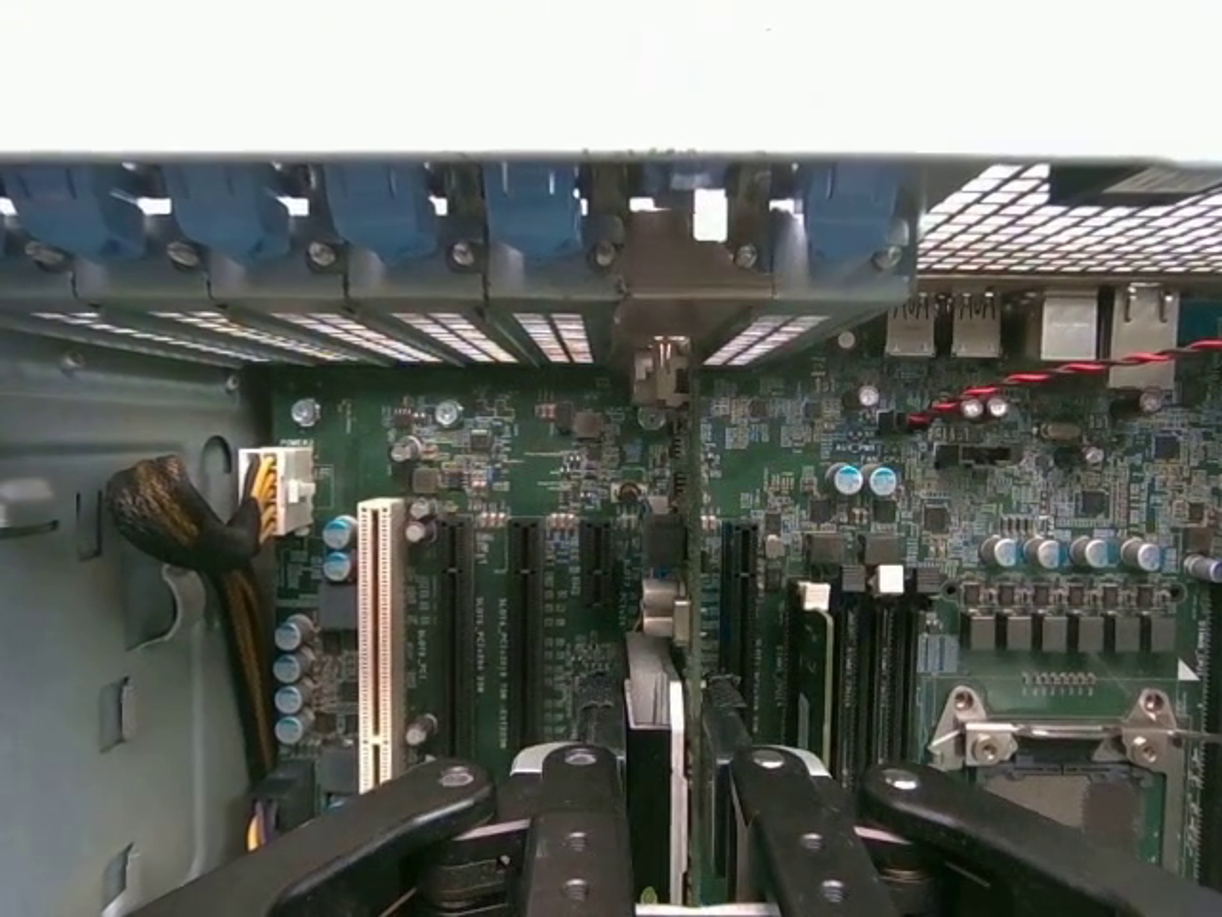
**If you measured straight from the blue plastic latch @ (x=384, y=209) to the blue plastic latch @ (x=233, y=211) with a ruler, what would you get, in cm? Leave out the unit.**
2.0

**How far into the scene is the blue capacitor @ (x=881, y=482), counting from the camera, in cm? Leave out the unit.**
21.2

